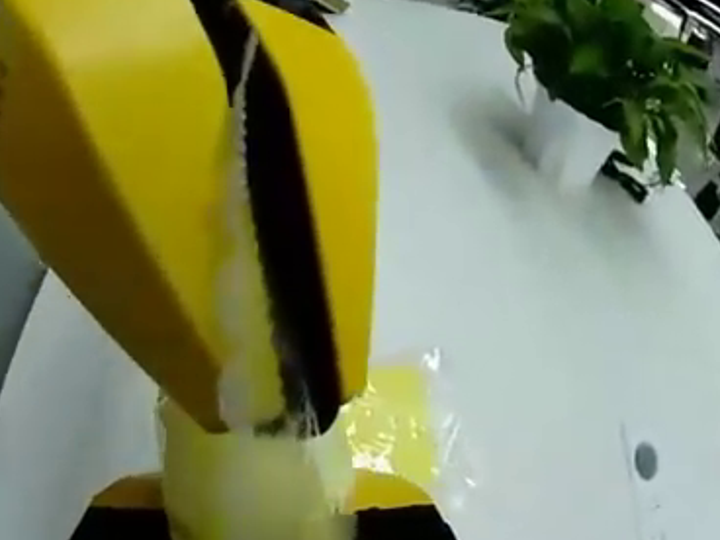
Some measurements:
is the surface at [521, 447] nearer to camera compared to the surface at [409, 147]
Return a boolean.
true
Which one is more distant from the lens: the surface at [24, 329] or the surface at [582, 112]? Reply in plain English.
It would be the surface at [582, 112].
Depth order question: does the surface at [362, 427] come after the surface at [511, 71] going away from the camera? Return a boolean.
false
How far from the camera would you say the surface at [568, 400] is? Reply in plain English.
Depth: 13.7 inches.
